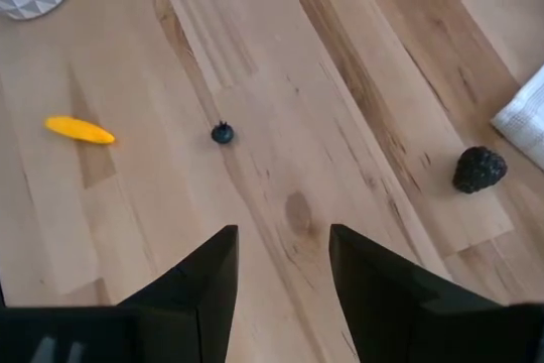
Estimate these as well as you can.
Horizontally speaking, would a leftward step take the gripper toward the dark bumpy berry at x=480, y=168? No.
Which horizontal direction does the dark bumpy berry at x=480, y=168 take toward the small dark berry at x=222, y=133 in this image, right or left? Left.
